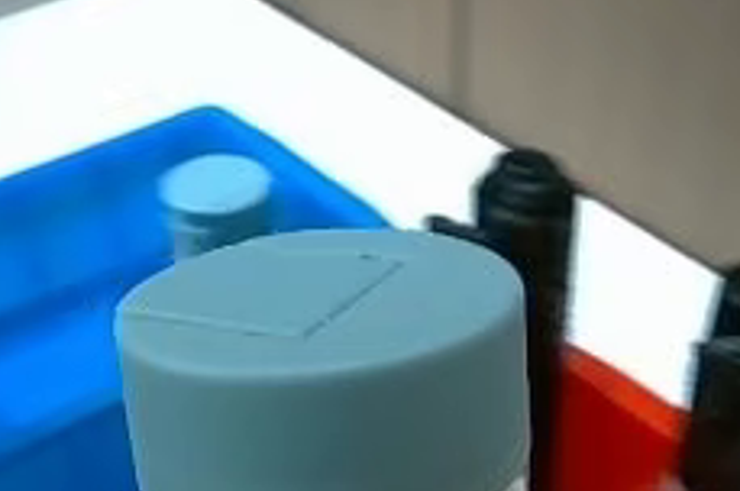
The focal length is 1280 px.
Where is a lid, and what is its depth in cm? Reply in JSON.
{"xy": [318, 379], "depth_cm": 12.9}
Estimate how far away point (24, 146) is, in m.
0.78
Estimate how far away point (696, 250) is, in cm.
65.6
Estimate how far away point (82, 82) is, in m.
0.85
